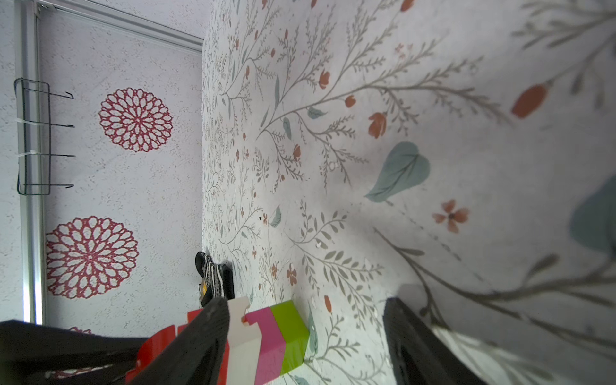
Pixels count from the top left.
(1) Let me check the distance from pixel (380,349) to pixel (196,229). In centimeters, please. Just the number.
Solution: 75.6
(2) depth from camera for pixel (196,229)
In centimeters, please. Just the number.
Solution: 73.8
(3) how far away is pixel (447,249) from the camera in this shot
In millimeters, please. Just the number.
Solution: 79
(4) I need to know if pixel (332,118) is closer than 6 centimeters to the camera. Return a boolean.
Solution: false
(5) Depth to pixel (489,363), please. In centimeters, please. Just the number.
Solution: 6.9
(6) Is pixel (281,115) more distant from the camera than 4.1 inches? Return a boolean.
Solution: true
